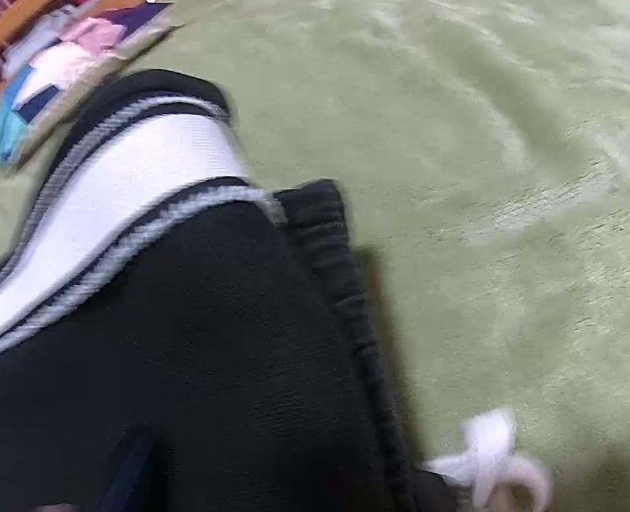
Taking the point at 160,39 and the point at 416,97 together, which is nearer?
the point at 416,97

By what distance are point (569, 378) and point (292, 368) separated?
0.307 feet

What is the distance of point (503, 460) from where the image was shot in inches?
3.99

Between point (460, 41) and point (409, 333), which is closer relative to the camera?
point (409, 333)

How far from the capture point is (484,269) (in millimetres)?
146

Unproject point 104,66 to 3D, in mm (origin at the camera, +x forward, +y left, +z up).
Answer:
(506, 298, 300)

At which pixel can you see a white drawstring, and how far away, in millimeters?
(496, 468), 101 millimeters

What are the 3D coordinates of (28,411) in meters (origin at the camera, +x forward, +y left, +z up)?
(0.159, 0.147, -0.074)

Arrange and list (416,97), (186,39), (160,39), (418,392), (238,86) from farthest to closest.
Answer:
(160,39) → (186,39) → (238,86) → (416,97) → (418,392)

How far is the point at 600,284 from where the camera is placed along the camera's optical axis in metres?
0.126

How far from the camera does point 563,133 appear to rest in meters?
0.175

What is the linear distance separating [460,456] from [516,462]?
0.019 m

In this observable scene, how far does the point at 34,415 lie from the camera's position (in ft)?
0.514

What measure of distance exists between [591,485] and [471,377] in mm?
56

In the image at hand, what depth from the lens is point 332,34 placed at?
33.2 cm

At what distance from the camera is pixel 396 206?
0.180m

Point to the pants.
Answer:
(161,344)

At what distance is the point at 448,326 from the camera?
13.8 centimetres

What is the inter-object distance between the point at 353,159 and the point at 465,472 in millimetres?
159
